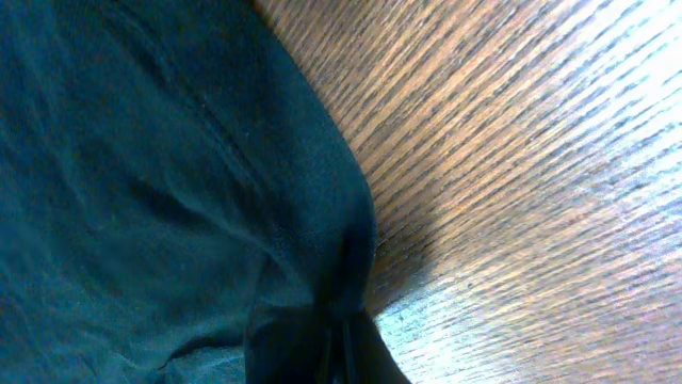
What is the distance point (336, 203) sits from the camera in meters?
0.08

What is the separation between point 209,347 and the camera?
131mm

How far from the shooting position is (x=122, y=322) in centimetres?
14.5

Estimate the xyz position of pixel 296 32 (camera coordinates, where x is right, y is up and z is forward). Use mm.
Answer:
(-8, 30, 64)

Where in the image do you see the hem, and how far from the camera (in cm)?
(320, 213), 8.3 cm

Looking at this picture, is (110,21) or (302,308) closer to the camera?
(110,21)

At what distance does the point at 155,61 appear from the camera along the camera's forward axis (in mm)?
76

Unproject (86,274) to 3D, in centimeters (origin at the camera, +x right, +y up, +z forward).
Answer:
(-9.9, -3.3, 13.5)

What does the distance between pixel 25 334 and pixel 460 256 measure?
240 millimetres

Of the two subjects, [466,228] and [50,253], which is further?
[50,253]

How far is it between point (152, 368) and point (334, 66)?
0.16m

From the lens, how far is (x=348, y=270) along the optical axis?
88 millimetres

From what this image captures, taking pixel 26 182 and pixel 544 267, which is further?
pixel 26 182

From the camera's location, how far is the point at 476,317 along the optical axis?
3.28 inches

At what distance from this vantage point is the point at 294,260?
9.1 cm

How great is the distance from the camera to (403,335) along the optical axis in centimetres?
9.4
